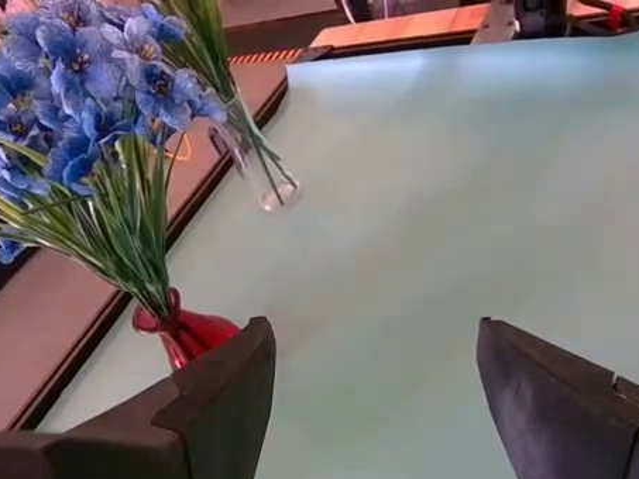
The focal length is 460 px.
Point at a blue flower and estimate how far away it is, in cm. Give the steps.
Position in the image: (86, 71)
Opposite edges: (52, 72), (110, 49)
Size in the image = √((110 − 52)² + (72 − 49)²) = 62 px
Physical size ≈ 2.8 cm
Distance from the camera = focal length × physical size / size in the image = 460 × 2.8 / 62 = 20.8 cm
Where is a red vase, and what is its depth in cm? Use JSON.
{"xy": [193, 331], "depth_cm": 37.6}
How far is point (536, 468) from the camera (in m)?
0.081
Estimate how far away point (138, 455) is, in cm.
4.7
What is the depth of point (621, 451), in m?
0.060
